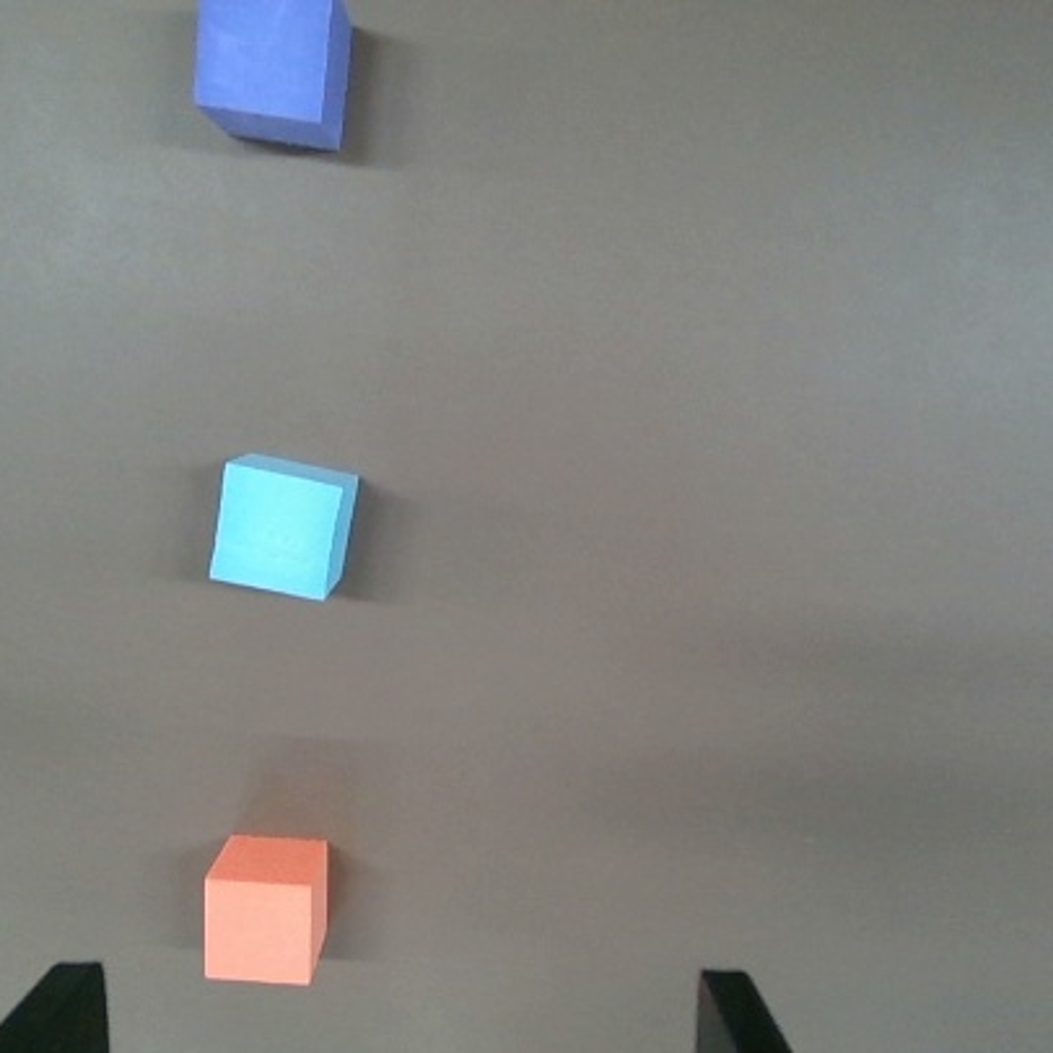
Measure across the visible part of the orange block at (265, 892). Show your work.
Real size ≈ 8.2 cm
Edge pixels: (262, 980), (268, 838)
Size in the image = √((268 - 262)² + (980 - 838)²) = 142 px
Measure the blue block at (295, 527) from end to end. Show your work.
Real size ≈ 6.5 cm
Edge pixels: (218, 514), (346, 537)
Size in the image = √((346 - 218)² + (537 - 514)²) = 130 px
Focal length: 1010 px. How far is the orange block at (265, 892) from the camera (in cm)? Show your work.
Depth = focal length × real size / size in the image = 1010 × 8.2 / 142 = 58.3 cm
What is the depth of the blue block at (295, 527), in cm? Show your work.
Depth = focal length × real size / size in the image = 1010 × 6.5 / 130 = 50.5 cm
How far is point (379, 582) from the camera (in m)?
0.577
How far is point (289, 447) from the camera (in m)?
0.559
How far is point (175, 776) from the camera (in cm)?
60.5
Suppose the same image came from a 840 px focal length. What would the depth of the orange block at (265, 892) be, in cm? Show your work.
Depth = focal length × real size / size in the image = 840 × 8.2 / 142 = 48.5 cm
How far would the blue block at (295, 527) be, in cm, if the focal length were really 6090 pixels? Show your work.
Depth = focal length × real size / size in the image = 6090 × 6.5 / 130 = 304.5 cm
